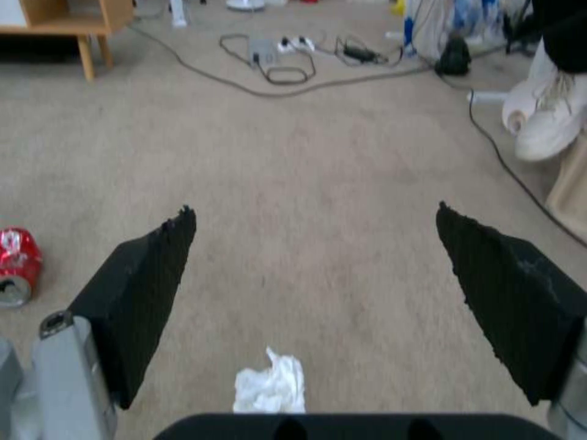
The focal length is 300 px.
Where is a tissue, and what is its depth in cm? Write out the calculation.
Pixel: (271, 386)
Edges: (235, 380), (304, 380)
Apparent span = 304 - 235 = 69 px
Physical span ~ 10.8 cm
Depth = focal length * physical span / apparent span = 300 * 10.8 / 69 = 47.0 cm
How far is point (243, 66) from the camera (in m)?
1.510
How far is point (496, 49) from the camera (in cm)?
198.1
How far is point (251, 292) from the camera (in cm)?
58.8
